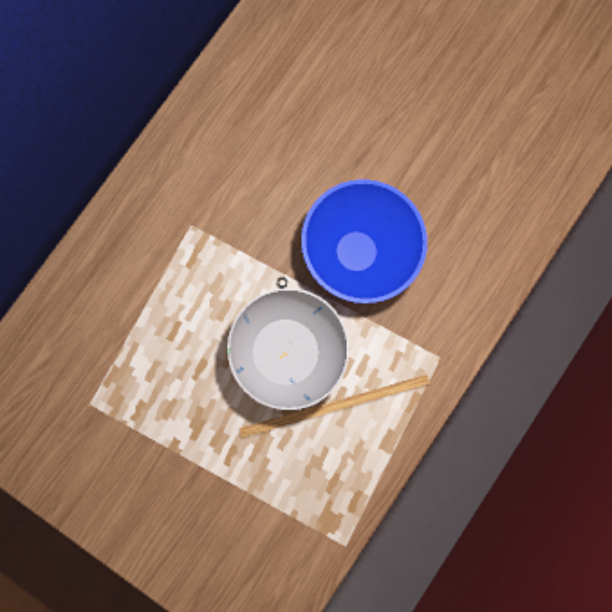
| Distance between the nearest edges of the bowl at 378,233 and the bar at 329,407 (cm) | 11.3 centimeters |
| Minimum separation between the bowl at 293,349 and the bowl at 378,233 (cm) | 1.3 centimeters |
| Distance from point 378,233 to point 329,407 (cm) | 22.1 centimeters |
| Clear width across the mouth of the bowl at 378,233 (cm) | 13.6 centimeters |
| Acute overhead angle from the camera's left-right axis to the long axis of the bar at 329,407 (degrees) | 16° |
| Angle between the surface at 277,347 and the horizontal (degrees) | 0° |
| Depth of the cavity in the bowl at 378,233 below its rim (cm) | 6.6 centimeters |
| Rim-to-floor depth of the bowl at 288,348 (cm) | 7.2 centimeters |
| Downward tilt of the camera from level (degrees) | 82° |
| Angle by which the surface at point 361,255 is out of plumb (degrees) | 89° |
